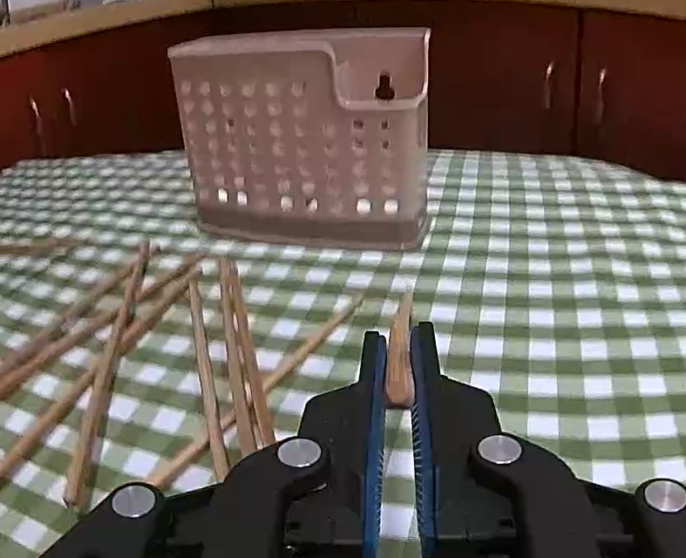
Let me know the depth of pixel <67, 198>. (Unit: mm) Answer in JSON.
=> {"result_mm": 522}
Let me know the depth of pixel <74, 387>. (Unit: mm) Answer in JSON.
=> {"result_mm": 265}
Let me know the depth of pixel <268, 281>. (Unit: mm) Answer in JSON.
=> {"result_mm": 358}
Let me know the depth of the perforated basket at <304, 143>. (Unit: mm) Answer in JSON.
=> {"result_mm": 353}
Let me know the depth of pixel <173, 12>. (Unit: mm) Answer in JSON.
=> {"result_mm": 894}
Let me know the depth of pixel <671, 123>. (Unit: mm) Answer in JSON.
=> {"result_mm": 567}
